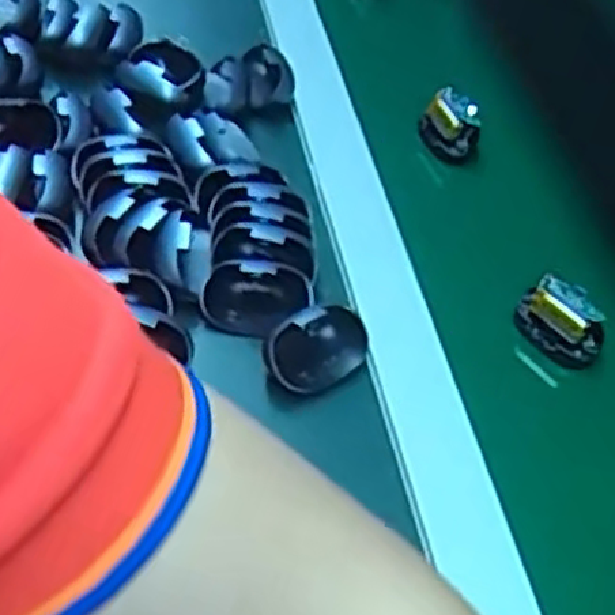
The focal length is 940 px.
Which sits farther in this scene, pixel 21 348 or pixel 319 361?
pixel 319 361

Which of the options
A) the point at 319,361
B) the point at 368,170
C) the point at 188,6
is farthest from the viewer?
the point at 188,6

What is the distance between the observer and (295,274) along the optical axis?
50.3 centimetres

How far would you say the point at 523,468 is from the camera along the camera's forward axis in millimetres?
975

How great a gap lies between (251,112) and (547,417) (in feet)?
1.588

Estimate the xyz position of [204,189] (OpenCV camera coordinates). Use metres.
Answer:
(-0.059, -0.067, 0.553)

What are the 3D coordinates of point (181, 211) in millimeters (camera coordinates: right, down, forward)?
(-68, -51, 518)

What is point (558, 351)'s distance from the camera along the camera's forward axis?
52.5 cm

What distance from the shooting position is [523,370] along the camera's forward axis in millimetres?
924

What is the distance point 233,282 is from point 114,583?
0.319 metres

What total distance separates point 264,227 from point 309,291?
0.049 meters

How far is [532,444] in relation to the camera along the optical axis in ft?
3.155

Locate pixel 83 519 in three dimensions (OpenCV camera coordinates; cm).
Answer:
(-4.6, 4.3, 19.1)

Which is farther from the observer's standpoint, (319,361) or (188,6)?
(188,6)

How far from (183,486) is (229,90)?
1.584ft

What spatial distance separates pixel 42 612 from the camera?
0.645 ft

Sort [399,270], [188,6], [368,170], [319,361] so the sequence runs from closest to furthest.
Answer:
[319,361] → [399,270] → [368,170] → [188,6]

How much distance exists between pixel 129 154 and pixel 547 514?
62.2cm

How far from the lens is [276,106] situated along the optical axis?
657mm

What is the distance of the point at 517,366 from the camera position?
0.920 metres

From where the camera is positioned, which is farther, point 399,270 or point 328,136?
point 328,136

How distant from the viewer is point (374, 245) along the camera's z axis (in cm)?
58.6
